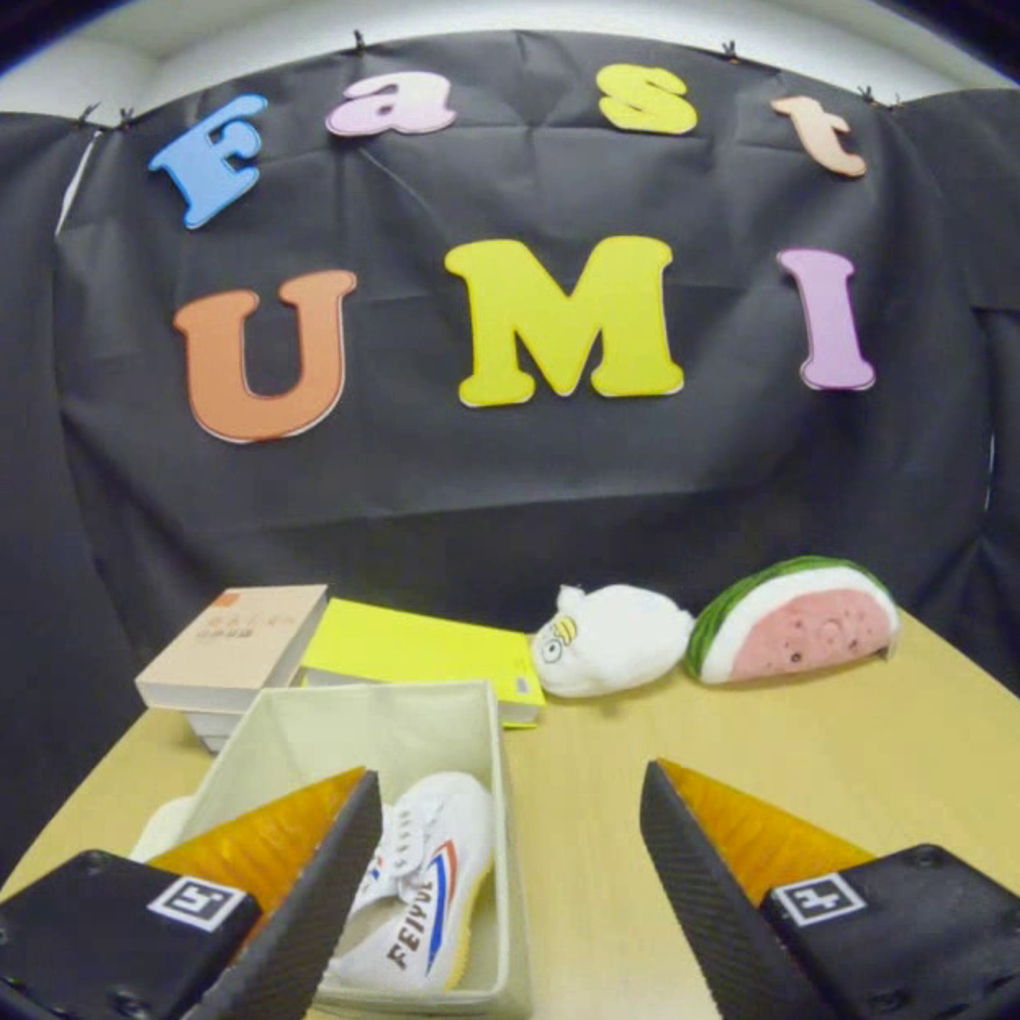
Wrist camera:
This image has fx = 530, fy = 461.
[request] Looking from the camera, should the label 'the watermelon-slice plush is on the left of the white plush toy' be rejected?
[reply] Yes.
[request] Tap the white plush toy on its right side, camera view. Does the white plush toy end up closer or farther, relative to the tan book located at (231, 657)?
[reply] Closer.
[request] Suppose something hits the watermelon-slice plush on the side opposite the tan book. Does the watermelon-slice plush move right or left in the image?
[reply] Left.
